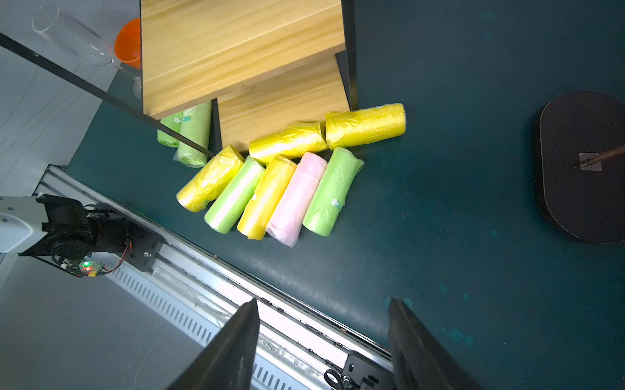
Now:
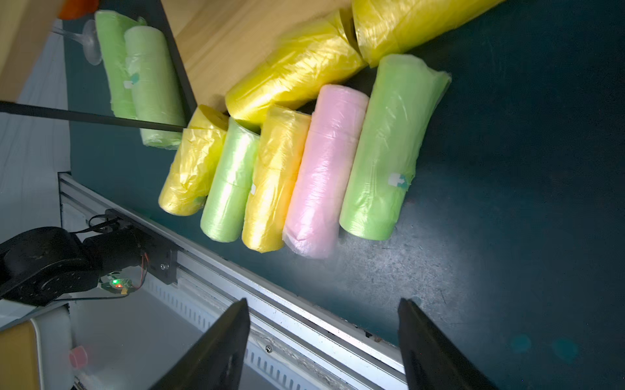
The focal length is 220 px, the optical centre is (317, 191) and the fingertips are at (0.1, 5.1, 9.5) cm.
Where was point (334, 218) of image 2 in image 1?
[299, 220]
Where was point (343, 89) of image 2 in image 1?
[316, 156]
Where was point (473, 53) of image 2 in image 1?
[374, 155]
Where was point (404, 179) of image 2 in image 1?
[338, 203]
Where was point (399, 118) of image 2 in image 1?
[340, 175]
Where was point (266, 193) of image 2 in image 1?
[262, 200]
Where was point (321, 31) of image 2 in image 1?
[310, 128]
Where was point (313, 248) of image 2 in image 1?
[284, 236]
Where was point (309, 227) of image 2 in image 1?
[285, 223]
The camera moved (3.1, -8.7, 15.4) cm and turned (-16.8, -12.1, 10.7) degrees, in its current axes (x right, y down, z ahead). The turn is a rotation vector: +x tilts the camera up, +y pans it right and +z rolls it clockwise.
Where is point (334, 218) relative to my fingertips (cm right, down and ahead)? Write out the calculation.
Match in image 1: (299, 220)
Lens distortion: small
Corrected for the turn = (299, 220) rotated by (16.8, 12.1, -10.7) degrees = (345, 154)
Parallax in y = 154 - 218 = -64 px
Pixels from centre = 154 - 191 = -37 px
Depth = (focal length * move down - pixels from centre * move ahead) / parallax = (220 * (-8.7) - (-37) * 15.4) / (-64) = (-1914 - (-569.8)) / (-64) = -1344.2 / (-64) = 21.0 cm
Right of the camera = (x - centre x) * depth / focal length = (334 - 317) * 21.0 / 220 = 1.6 cm
Down from the camera = (y - centre y) * depth / focal length = (218 - 191) * 21.0 / 220 = 2.6 cm
From the fingertips = (right, down, depth) - fingertips = (1.6, 2.6, 21.0) - (0.1, 5.1, 9.5) = (1.5, -2.5, 11.5) cm
Is that point where the fingertips would close? no
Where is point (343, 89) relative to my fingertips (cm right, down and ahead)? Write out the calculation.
Match in image 1: (316, 156)
Lens distortion: small
Corrected for the turn = (316, 156) rotated by (16.8, 12.1, -10.7) degrees = (352, 79)
Parallax in y = 79 - 89 = -10 px
Pixels from centre = 79 - 191 = -112 px
Depth = (focal length * move down - pixels from centre * move ahead) / parallax = (220 * (-8.7) - (-112) * 15.4) / (-10) = (-1914 - (-1724.8)) / (-10) = -189.2 / (-10) = 18.9 cm
Right of the camera: about 2.2 cm
Down from the camera: about -8.2 cm
From the fingertips = (right, down, depth) - fingertips = (2.2, -8.2, 18.9) - (0.1, 5.1, 9.5) = (2.1, -13.3, 9.4) cm
Is that point where the fingertips would close? no
